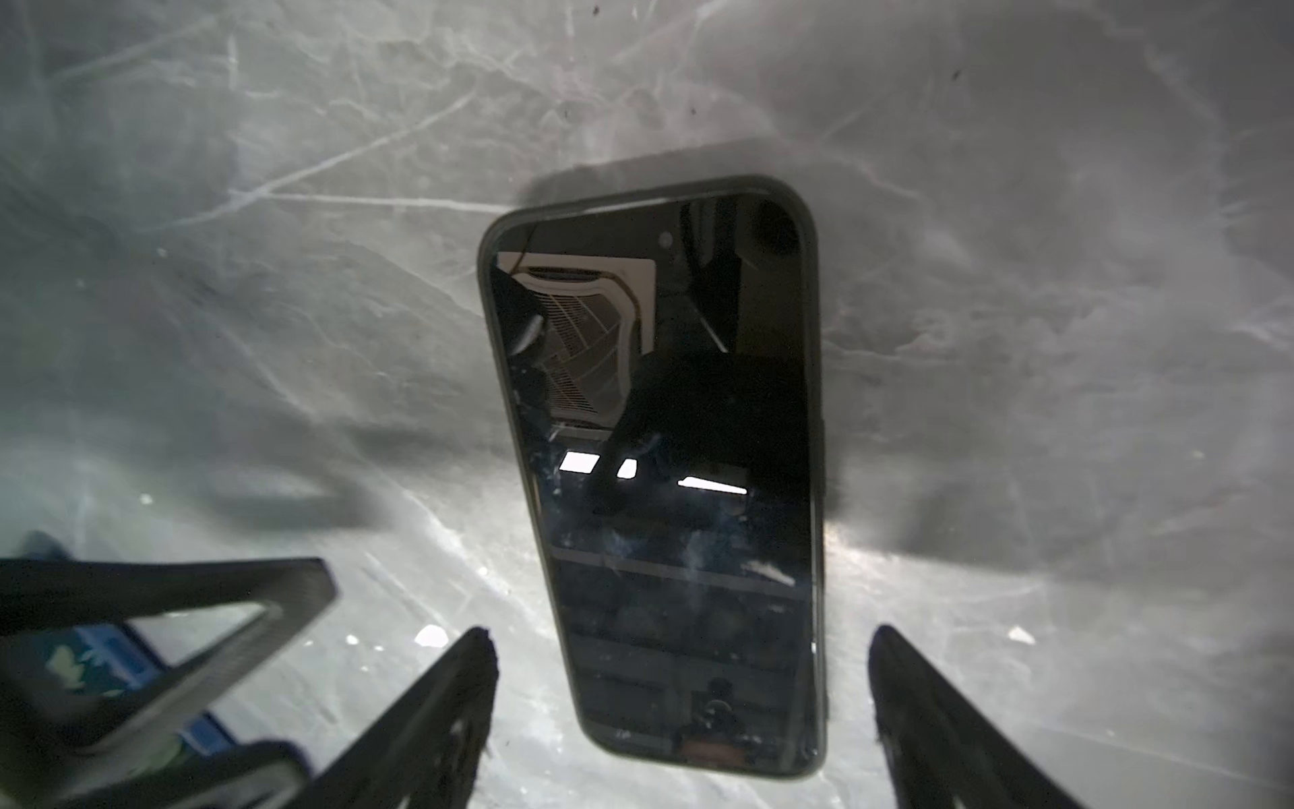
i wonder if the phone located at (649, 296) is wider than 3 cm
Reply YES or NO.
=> YES
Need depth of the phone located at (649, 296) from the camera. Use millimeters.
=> 100
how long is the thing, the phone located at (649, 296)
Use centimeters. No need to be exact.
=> 15
